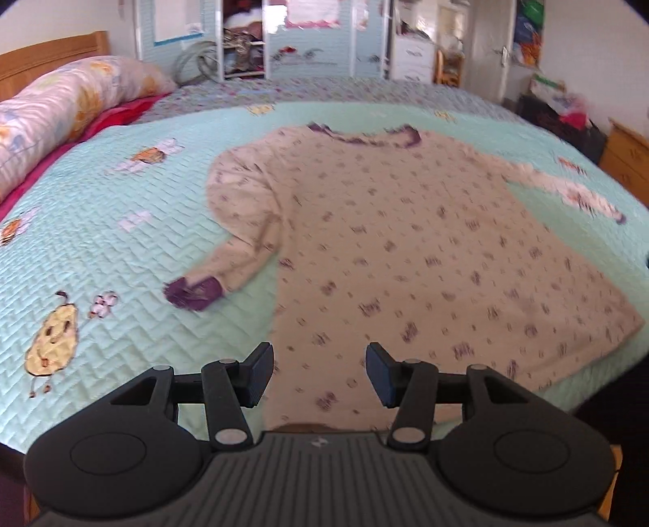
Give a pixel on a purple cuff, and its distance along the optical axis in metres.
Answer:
(195, 290), 0.229 metres

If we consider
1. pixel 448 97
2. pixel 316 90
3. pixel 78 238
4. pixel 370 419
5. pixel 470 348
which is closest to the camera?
pixel 370 419

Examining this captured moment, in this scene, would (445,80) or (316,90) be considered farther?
(445,80)

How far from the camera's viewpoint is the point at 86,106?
0.588m

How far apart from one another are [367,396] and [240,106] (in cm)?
93.7

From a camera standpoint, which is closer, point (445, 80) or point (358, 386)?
point (358, 386)

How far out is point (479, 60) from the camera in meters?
2.189

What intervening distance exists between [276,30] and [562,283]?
244.9 cm

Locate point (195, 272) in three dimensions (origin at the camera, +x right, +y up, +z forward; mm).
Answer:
(-103, 2, 236)

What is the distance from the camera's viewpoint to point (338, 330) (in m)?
0.226

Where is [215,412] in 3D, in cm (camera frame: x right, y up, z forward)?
(-2.7, -3.5, 6.9)

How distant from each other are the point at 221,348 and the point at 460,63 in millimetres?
3863

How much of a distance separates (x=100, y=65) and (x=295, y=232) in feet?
3.376

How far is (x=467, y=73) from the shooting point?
2508mm

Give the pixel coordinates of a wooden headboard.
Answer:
[52,52]

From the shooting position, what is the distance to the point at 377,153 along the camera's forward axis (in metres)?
0.480

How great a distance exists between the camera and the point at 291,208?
13.91 inches

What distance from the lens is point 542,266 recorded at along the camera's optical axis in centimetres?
28.2

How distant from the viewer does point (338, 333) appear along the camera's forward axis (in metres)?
0.225
